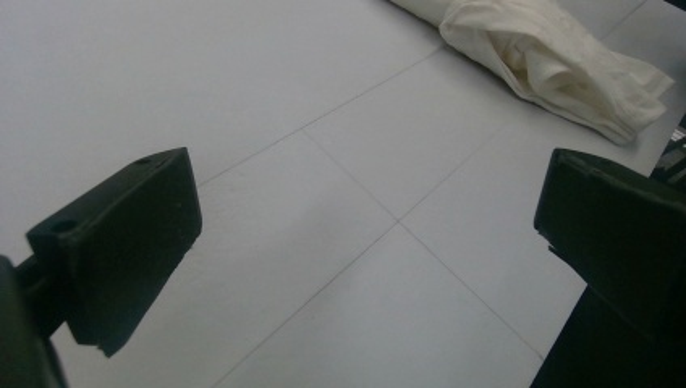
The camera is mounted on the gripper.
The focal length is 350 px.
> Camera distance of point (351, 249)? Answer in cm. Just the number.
20.0
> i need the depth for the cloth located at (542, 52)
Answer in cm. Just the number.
27.1
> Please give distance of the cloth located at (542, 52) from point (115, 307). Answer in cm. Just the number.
31.5
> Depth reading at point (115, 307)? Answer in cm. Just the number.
6.4
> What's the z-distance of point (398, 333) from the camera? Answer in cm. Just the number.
18.0
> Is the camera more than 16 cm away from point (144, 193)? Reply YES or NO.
NO
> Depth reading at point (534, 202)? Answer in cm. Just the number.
23.9
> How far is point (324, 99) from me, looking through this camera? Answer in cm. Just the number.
25.9
